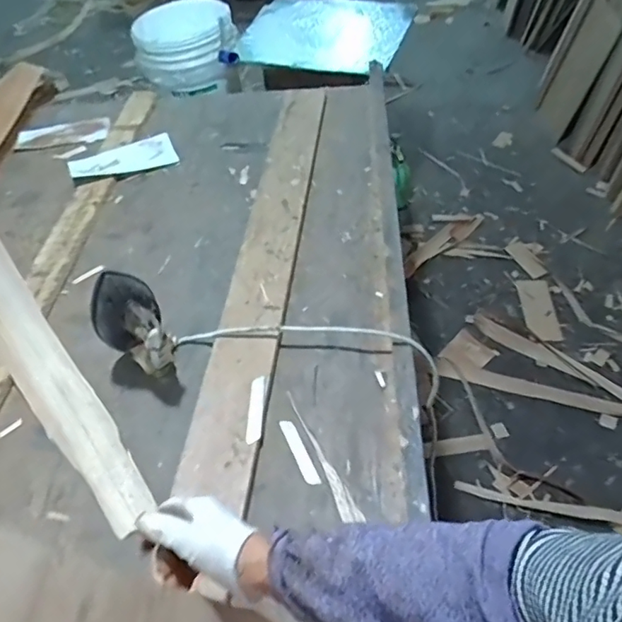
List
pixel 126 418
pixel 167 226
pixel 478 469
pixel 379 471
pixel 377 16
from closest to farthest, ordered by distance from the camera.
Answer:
pixel 379 471 < pixel 126 418 < pixel 167 226 < pixel 478 469 < pixel 377 16

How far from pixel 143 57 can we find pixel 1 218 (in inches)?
39.87

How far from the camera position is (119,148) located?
1.253 m

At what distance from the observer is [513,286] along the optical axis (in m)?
2.014

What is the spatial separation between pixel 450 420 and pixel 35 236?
1.259m

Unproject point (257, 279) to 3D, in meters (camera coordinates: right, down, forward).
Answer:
(-0.095, -0.056, 0.927)

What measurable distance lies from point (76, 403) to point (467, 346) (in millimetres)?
1348

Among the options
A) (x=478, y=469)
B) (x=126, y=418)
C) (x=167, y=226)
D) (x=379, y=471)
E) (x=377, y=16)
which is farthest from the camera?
(x=377, y=16)

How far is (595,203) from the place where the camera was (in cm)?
230.5

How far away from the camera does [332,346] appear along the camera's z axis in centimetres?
84.7

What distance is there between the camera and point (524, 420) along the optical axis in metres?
1.629

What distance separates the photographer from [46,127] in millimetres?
1411

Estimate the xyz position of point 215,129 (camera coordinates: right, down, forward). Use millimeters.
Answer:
(-248, -470, 1350)

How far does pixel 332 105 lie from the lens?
1.335 metres

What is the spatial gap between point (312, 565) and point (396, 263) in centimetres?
58.8

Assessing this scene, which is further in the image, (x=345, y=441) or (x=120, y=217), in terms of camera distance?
(x=120, y=217)

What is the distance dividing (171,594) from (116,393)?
443 mm

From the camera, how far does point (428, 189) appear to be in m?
2.596

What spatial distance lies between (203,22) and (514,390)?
1.674 metres

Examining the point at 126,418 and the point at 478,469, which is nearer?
the point at 126,418

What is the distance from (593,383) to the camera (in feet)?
5.572

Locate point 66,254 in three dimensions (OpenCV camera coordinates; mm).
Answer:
(-486, -113, 1038)

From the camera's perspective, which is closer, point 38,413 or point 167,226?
point 38,413
